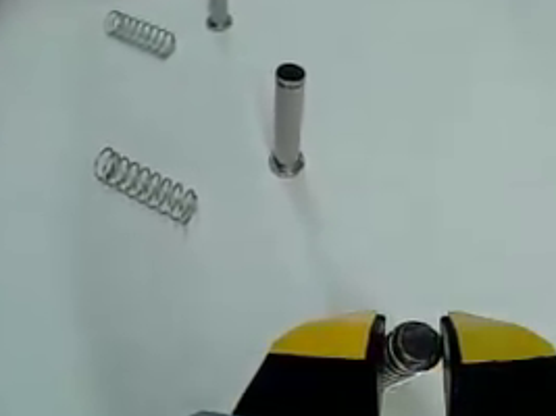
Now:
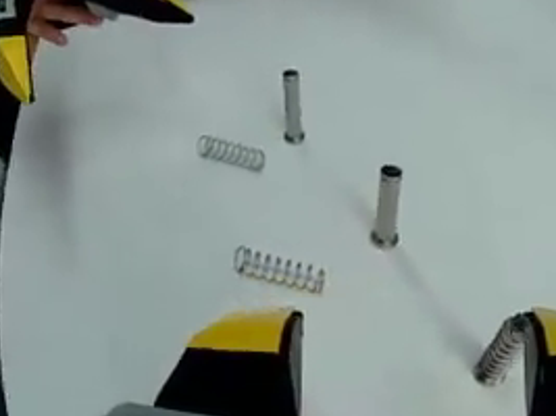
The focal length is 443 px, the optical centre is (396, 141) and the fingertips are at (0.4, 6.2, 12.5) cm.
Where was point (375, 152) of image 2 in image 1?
[297, 54]
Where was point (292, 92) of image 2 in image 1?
out of view
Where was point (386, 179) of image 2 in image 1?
[284, 84]
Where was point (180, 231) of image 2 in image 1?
[57, 123]
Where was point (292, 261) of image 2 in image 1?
[160, 175]
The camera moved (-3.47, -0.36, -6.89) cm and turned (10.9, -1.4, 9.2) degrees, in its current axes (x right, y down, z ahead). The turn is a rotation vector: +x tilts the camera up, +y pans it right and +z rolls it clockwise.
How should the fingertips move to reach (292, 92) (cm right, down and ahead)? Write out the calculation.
In image 1: out of view, so can't triangulate
Estimated depth ≈ 32.7 cm
Right of the camera ≈ -7.9 cm
Down from the camera ≈ -3.7 cm
From the fingertips = (right, down, depth) - fingertips = (-7.9, -3.7, 32.7) - (0.4, 6.2, 12.5) = (-8.3, -9.9, 20.2) cm
If I closed now, would that point be between the fingertips? no
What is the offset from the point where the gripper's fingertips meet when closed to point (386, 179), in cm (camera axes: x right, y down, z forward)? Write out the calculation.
In image 1: (284, 84)
Lens distortion: small
With the camera's turn undone = (284, 84) rotated by (-10.9, 1.4, -9.2) degrees = (295, 186)
Disparity in x = 295 - 386 = -91 px
Pixels from centre = 295 - 396 = -101 px
Depth = (focal length * move right - pixels from centre * move ahead) / disparity = (443 * (-3.47) - (-101) * (-6.89)) / (-91) = (-1537.21 - 695.89) / (-91) = -2233.1 / (-91) = 24.5 cm
Right of the camera = (x - centre x) * depth / focal length = (386 - 396) * 24.5 / 443 = -0.6 cm
Down from the camera = (y - centre y) * depth / focal length = (179 - 141) * 24.5 / 443 = 2.1 cm
From the fingertips = (right, down, depth) - fingertips = (-0.6, 2.1, 24.5) - (0.4, 6.2, 12.5) = (-1.0, -4.1, 12.0) cm
If I closed now, would that point be between the fingertips? no
